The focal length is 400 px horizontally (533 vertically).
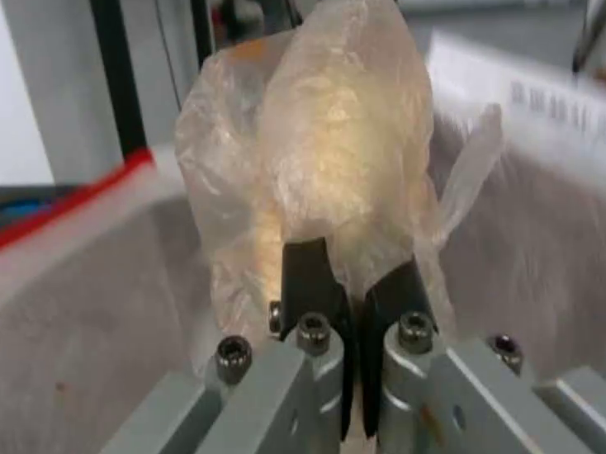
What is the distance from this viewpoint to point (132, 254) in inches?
10.99

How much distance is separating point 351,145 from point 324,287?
0.03 metres

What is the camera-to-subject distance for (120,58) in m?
0.78

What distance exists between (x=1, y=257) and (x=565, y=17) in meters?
3.57

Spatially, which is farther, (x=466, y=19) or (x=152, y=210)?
(x=466, y=19)

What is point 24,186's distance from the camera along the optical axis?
744mm

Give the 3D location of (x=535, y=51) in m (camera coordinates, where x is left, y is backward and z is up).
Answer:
(-1.728, -2.985, 0.980)

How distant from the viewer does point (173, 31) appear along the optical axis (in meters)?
1.20

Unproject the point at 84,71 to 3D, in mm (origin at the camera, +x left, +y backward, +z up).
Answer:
(449, -824, 240)

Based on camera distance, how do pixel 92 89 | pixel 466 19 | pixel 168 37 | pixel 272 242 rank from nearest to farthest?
pixel 272 242 < pixel 92 89 < pixel 168 37 < pixel 466 19

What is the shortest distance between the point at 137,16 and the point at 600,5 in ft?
6.85

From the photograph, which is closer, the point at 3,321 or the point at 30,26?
the point at 3,321

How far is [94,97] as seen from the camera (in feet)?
2.81

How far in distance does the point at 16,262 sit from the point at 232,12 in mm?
1810

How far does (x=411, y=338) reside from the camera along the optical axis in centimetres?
9.0

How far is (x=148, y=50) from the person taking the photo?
3.474ft

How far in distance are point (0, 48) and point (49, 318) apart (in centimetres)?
60.0

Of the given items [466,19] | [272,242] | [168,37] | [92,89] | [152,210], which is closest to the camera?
[272,242]

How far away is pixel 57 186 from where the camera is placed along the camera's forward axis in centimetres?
74.3

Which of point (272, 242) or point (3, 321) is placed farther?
point (3, 321)

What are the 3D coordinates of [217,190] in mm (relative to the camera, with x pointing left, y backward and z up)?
(31, -144, 10)

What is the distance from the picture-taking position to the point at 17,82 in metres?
0.68

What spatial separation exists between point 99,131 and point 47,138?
0.14 meters
